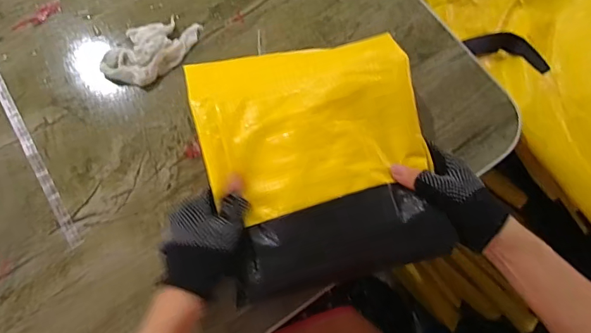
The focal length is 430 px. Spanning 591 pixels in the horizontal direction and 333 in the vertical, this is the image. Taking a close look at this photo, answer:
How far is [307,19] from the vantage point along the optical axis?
56.4 centimetres

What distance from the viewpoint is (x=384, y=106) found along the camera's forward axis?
0.449 meters

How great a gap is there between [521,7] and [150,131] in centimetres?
63.0

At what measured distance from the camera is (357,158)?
16.99 inches

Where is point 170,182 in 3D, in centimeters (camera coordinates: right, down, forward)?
(-14.5, 1.8, 50.2)

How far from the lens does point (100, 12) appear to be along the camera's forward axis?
56.5 cm

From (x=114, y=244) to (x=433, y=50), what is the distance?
1.484 feet

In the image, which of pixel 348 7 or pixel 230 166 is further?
pixel 348 7

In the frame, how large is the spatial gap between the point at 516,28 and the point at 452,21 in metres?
0.128

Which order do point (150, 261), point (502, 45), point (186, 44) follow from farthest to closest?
point (502, 45)
point (186, 44)
point (150, 261)

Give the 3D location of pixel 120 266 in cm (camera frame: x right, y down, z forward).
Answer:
(-19.1, 10.9, 47.2)

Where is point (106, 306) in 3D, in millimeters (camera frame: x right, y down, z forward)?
(-201, 149, 462)

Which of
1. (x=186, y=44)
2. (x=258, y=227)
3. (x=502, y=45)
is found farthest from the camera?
(x=502, y=45)

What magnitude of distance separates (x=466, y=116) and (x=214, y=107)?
0.302 m

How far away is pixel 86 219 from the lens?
1.606 ft

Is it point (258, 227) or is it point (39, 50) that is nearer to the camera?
point (258, 227)

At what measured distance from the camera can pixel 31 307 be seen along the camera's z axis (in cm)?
46.5

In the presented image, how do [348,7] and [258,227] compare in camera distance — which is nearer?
[258,227]

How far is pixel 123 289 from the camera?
0.468m

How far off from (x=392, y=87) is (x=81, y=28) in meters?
0.402

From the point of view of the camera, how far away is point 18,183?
500mm

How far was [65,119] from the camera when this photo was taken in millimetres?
522

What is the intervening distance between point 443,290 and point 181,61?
2.028 feet
